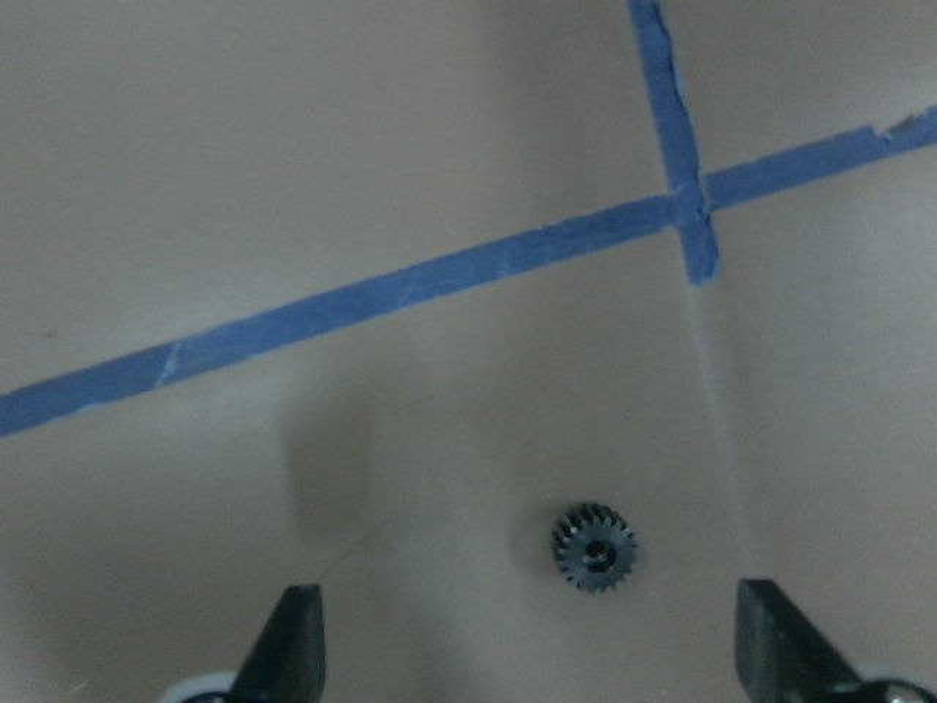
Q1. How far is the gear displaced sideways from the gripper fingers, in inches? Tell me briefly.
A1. Close to 0.8 in right.

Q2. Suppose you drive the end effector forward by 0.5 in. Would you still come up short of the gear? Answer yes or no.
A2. Yes

